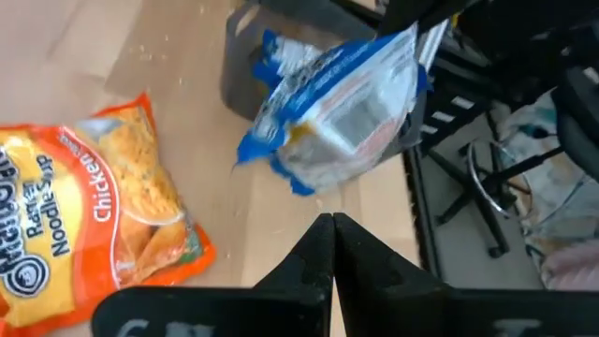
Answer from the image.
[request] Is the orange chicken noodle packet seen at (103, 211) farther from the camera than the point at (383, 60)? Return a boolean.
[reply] True
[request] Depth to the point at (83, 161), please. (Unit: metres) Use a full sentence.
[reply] The point at (83, 161) lies at roughly 0.194 m from the camera.
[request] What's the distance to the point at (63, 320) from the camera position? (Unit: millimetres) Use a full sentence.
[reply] The range from the camera to the point at (63, 320) is 175 mm.
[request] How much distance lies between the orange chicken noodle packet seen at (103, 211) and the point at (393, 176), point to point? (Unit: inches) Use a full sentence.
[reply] The orange chicken noodle packet seen at (103, 211) and the point at (393, 176) are 11.5 in apart.
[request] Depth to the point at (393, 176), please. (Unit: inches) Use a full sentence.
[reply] In this image, the depth of the point at (393, 176) is roughly 14.2 in.
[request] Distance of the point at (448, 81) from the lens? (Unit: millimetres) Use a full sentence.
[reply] In this image, the depth of the point at (448, 81) is roughly 506 mm.
